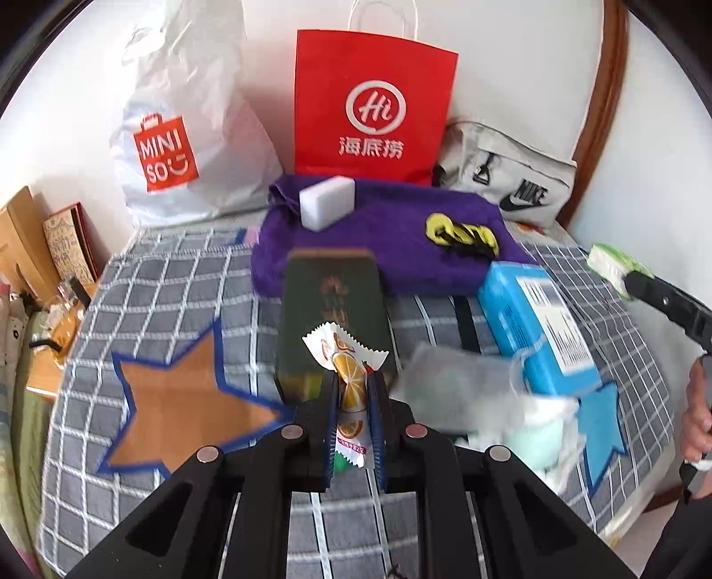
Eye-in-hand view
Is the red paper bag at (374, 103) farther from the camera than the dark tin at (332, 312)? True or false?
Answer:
true
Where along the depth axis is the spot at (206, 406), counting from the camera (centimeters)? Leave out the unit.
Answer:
19.1
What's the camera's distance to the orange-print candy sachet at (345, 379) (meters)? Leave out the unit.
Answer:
0.111
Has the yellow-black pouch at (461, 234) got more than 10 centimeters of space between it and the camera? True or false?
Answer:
true
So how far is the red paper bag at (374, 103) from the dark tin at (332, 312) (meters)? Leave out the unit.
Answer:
0.311
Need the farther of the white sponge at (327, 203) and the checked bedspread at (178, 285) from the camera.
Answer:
white sponge
